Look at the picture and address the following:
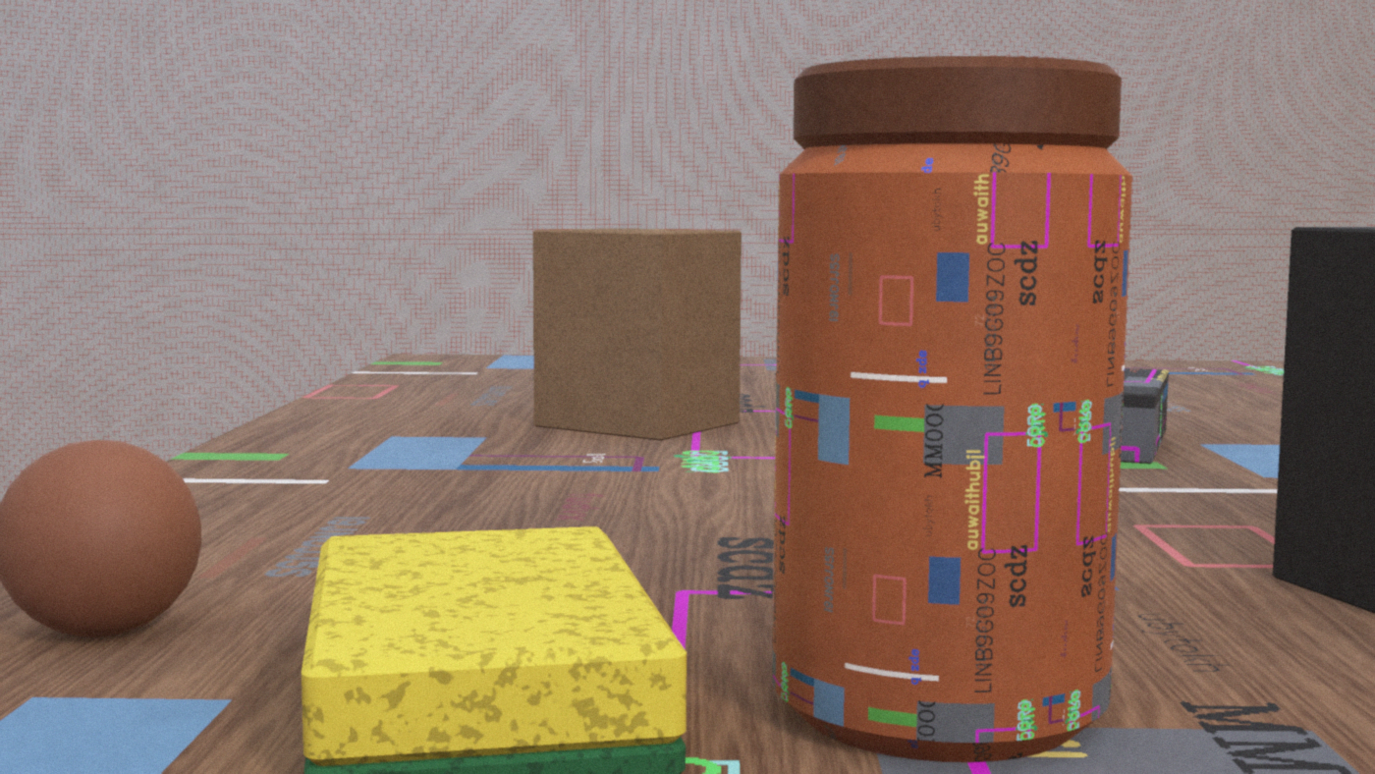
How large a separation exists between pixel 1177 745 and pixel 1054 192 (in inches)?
4.30

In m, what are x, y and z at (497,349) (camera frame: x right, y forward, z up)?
(-0.457, 3.658, 0.091)

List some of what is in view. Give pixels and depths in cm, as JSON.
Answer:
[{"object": "jar", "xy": [950, 403], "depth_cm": 26.6}, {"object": "ball", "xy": [97, 538], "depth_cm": 33.5}]

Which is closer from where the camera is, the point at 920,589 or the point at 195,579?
the point at 920,589

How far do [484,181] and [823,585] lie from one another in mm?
3399

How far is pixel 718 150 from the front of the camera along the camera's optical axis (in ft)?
12.289

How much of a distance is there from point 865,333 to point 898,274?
0.040 feet

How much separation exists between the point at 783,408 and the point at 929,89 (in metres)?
0.066

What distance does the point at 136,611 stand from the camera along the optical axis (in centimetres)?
34.5

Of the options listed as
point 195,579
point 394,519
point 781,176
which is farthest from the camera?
point 394,519

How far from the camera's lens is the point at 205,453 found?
61.1 centimetres

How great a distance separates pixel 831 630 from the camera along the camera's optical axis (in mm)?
281

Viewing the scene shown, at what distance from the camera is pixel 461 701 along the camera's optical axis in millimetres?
261

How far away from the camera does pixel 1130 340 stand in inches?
162.07

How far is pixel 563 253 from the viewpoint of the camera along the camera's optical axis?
66.8cm

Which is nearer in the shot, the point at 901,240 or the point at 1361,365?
the point at 901,240

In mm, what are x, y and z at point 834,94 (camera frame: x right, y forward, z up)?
(26, 274, 53)

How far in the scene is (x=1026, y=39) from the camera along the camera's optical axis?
393.0cm
